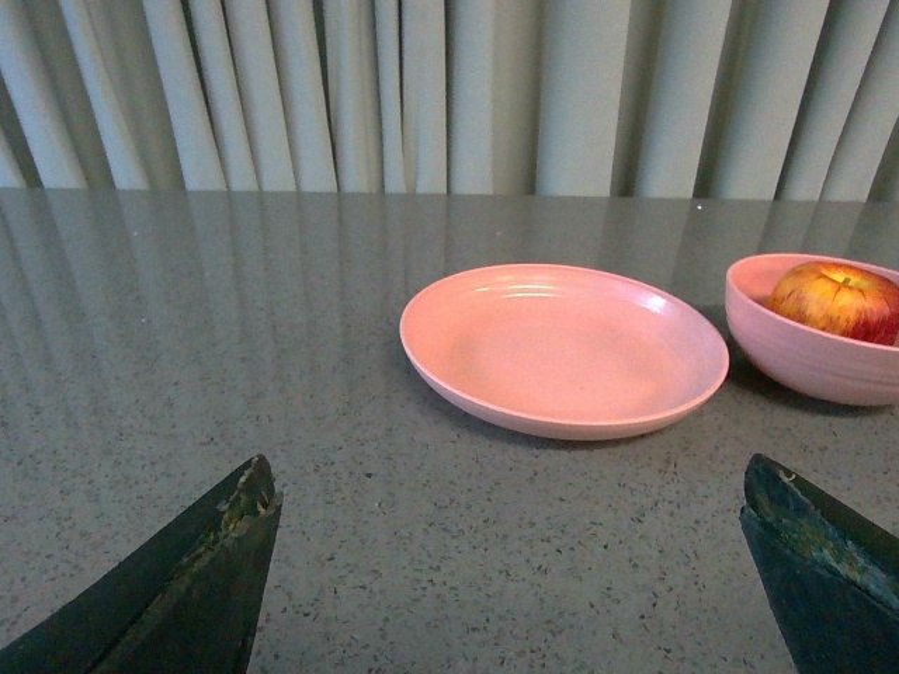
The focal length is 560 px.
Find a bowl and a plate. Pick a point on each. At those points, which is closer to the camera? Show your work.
Bowl: pixel (808, 358), depth ≈ 29.0 cm
Plate: pixel (562, 344), depth ≈ 36.7 cm
Compare the depths: 29.0 < 36.7
Answer: bowl
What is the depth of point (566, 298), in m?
0.413
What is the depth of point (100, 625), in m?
0.062
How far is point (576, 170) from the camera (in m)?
0.698
